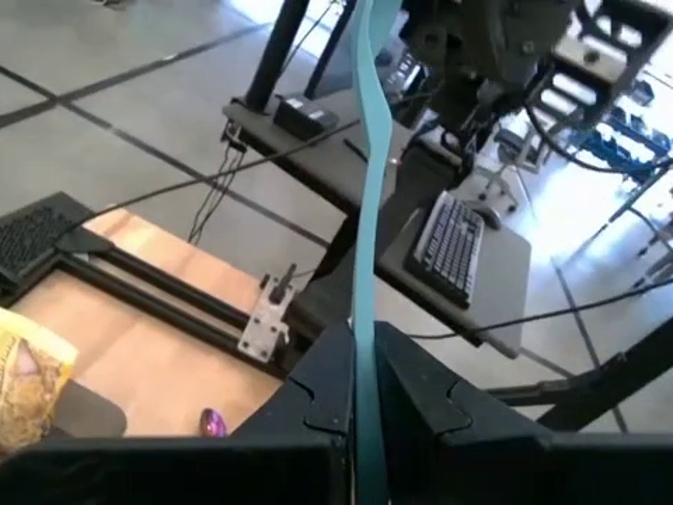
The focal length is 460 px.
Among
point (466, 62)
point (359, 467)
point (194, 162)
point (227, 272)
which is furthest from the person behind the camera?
point (194, 162)

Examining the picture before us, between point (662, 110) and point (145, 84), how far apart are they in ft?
14.705

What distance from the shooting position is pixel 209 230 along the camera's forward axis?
2.224 m

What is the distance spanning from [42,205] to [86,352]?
0.682 meters

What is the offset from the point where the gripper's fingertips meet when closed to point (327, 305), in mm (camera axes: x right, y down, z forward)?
(-17, 51, 509)

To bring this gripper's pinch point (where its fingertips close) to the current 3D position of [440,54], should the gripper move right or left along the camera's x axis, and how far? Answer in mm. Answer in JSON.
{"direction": "right", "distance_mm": 55}

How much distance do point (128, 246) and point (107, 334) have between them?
0.176 meters

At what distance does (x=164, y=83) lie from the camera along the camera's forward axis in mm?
3201

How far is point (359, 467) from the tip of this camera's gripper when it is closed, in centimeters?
3.4

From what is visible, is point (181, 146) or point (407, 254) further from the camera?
point (181, 146)

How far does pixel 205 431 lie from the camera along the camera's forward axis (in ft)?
1.772

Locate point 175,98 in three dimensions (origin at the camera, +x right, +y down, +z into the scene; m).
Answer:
(-1.118, -1.067, 3.099)

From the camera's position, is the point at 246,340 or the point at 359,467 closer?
the point at 359,467

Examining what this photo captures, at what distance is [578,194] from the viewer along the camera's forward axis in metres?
5.461

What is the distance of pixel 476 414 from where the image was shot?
6.3 centimetres

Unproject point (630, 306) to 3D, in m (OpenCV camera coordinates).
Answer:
(2.525, 0.467, 4.017)

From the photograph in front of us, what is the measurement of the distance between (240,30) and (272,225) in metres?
3.224

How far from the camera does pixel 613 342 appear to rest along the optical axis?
332.7 centimetres

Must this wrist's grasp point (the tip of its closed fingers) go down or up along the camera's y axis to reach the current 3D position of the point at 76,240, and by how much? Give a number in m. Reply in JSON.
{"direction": "up", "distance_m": 0.038}

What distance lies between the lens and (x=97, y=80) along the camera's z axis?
109.92 inches

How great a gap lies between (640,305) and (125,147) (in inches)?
171.11

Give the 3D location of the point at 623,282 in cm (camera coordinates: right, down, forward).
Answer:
(268.6, 28.5, 437.8)

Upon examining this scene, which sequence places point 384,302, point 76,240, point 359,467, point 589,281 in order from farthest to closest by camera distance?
1. point 589,281
2. point 384,302
3. point 76,240
4. point 359,467

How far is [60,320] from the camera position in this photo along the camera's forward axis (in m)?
0.567

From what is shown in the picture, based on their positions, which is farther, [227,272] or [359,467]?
[227,272]

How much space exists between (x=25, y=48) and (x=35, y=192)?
56.06 inches

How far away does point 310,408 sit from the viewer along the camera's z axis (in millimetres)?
64
